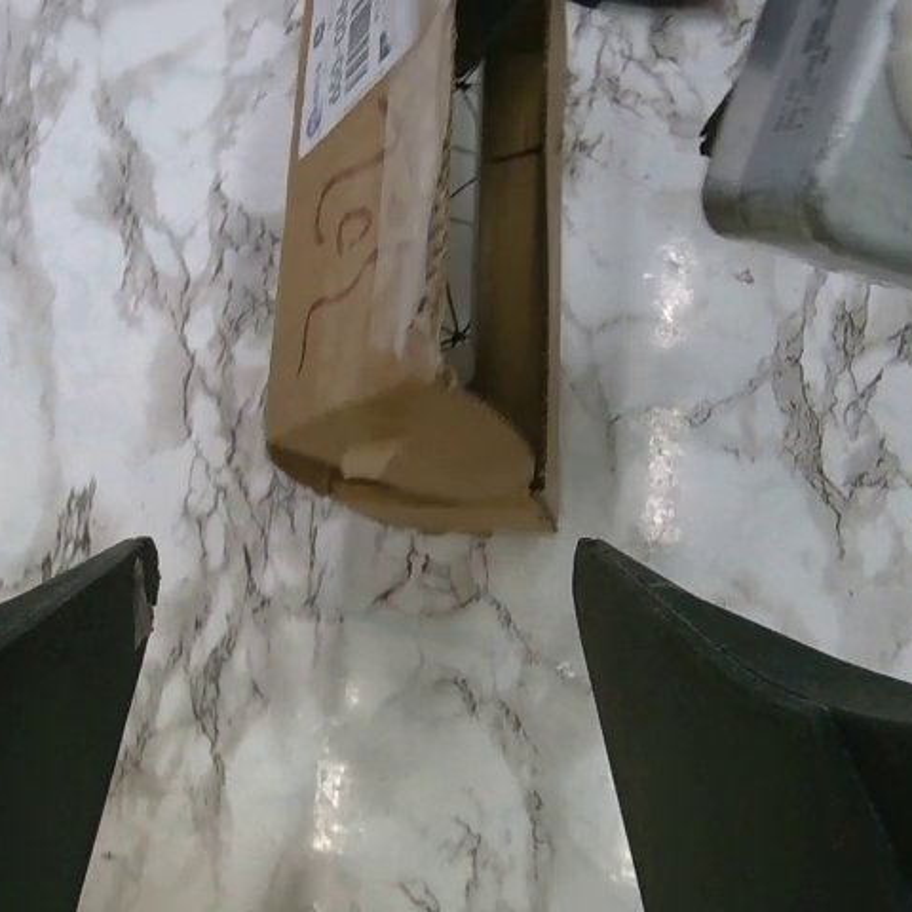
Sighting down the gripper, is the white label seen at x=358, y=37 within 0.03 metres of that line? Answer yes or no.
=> no
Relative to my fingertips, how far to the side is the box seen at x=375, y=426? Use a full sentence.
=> The lateral offset of the box seen at x=375, y=426 from the gripper fingertips is 0.002 metres right.
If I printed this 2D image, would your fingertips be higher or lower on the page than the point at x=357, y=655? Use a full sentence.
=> The fingertips are higher in the 2D image.
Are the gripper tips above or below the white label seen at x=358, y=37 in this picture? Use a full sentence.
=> The gripper tips appear below the white label seen at x=358, y=37 in the picture.
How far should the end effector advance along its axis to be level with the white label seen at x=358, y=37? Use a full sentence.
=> Moving straight along its axis, the tool tip reaches the level of the white label seen at x=358, y=37 after 0.127 metres.
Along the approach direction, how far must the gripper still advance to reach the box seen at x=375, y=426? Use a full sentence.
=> Along where the gripper points, the separation between its tips and the box seen at x=375, y=426 is 0.035 metres.
